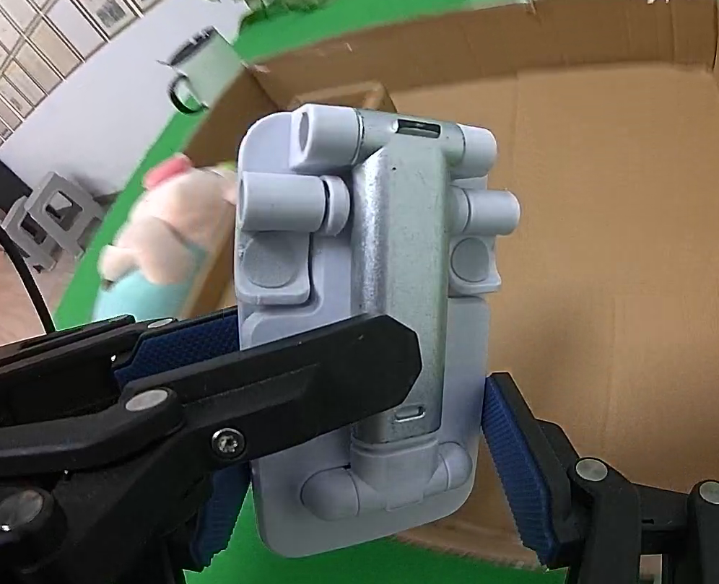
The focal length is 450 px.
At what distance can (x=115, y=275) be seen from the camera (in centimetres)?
26.5

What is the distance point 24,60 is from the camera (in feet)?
4.983

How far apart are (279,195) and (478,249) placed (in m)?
0.051

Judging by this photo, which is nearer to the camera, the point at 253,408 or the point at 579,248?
the point at 253,408

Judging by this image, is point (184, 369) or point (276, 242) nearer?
point (184, 369)

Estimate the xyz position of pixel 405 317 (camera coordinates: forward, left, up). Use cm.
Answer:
(9.2, -0.9, -0.5)

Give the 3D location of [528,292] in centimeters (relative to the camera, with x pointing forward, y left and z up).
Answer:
(23.7, -9.4, -0.1)

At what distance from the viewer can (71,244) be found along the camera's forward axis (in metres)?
2.431

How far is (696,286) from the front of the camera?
188mm

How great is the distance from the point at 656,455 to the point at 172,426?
0.204 m

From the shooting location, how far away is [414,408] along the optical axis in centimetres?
9.7

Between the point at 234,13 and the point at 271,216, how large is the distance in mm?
1405

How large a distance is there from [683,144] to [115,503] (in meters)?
0.328

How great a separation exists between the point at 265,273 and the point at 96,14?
1833 mm

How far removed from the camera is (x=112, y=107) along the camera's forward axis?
1.720 meters

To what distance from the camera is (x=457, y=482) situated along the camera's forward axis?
105 millimetres

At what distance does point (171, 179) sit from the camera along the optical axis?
0.927ft

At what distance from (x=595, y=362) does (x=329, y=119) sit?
184 millimetres

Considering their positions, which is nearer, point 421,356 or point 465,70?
point 421,356

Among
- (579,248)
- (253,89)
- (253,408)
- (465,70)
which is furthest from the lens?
(253,89)

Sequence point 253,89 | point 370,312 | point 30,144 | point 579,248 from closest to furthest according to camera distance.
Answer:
1. point 370,312
2. point 579,248
3. point 253,89
4. point 30,144

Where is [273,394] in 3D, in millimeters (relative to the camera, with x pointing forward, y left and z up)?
(69, 14, -16)

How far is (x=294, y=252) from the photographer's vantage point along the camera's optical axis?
0.092 meters
